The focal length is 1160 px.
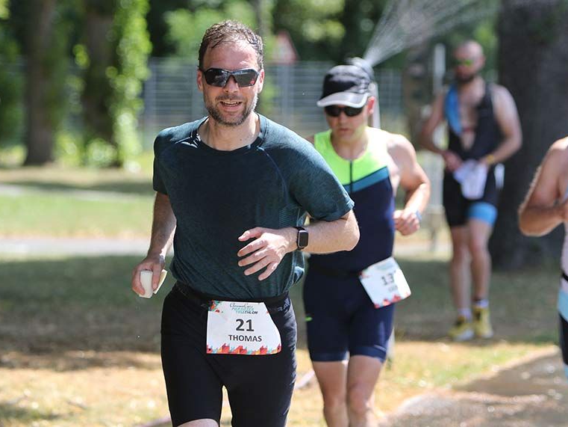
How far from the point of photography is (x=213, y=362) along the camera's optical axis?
14.1 feet

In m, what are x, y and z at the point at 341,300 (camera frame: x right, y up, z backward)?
(0.28, -0.43, -5.73)

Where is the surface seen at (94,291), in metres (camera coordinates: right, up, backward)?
(-1.97, -0.81, -12.02)

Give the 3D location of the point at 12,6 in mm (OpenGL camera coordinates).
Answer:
(-9989, 7602, -42452)

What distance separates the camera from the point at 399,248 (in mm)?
16962

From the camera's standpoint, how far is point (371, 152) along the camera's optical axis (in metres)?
5.84

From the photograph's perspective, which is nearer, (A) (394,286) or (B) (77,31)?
(A) (394,286)

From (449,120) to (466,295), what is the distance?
4.97 ft

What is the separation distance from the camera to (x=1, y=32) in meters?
31.0

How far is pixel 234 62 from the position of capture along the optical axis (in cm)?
419

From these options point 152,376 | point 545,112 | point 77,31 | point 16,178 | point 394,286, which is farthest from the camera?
point 77,31

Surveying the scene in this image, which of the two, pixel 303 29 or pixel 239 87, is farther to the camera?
pixel 303 29

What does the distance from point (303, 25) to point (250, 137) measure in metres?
46.5

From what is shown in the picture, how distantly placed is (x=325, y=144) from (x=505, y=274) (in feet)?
26.8

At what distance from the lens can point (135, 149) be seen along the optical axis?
31.0 meters

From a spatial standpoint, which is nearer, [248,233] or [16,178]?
[248,233]

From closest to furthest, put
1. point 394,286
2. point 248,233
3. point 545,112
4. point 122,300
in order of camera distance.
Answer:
point 248,233, point 394,286, point 122,300, point 545,112

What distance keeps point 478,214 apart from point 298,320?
6.81 ft

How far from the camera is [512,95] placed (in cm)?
1382

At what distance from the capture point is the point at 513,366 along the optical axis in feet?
29.3

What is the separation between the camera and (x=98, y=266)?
46.1ft

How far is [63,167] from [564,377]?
22966mm

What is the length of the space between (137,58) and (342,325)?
25.5 metres
